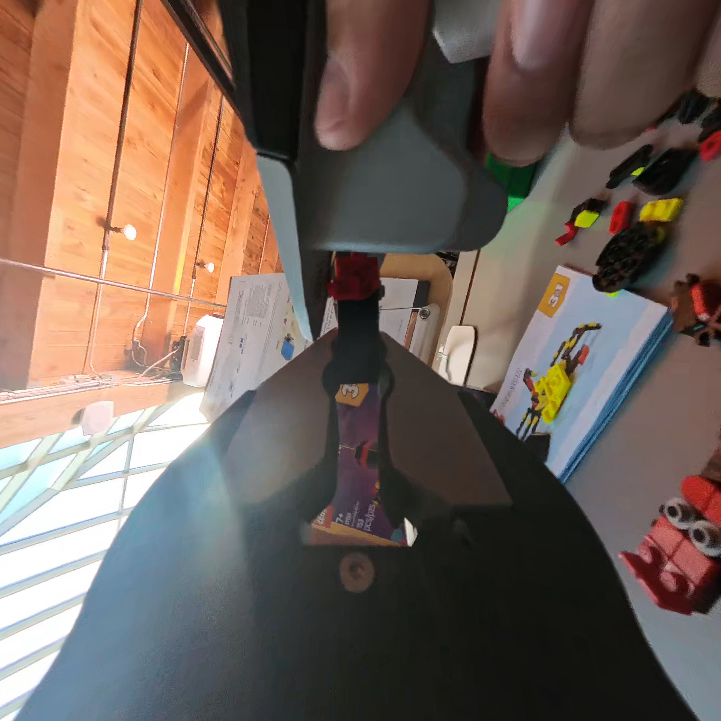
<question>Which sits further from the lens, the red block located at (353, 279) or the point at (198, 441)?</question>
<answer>The more distant is the red block located at (353, 279).</answer>
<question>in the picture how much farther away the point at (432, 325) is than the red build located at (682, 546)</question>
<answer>Around 240 mm, I think.</answer>
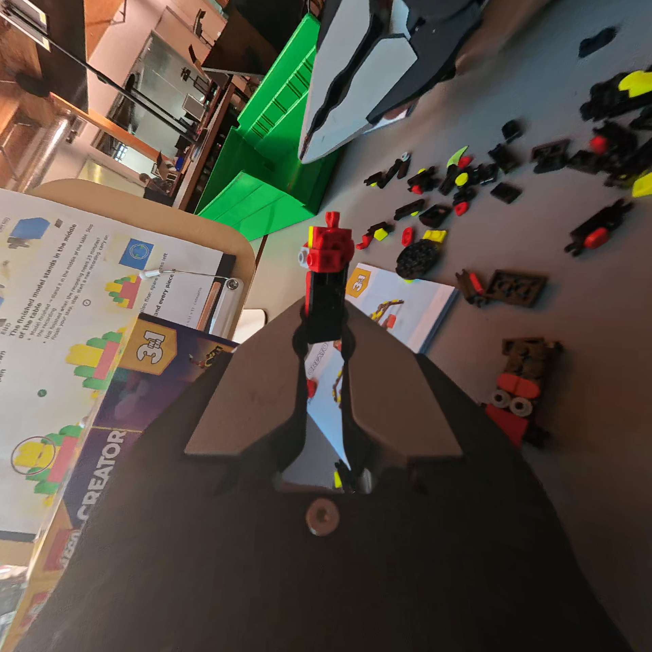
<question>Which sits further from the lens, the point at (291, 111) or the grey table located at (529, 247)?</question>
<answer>The more distant is the point at (291, 111).</answer>
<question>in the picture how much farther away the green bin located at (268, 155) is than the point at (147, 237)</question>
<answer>Around 267 mm, I think.</answer>
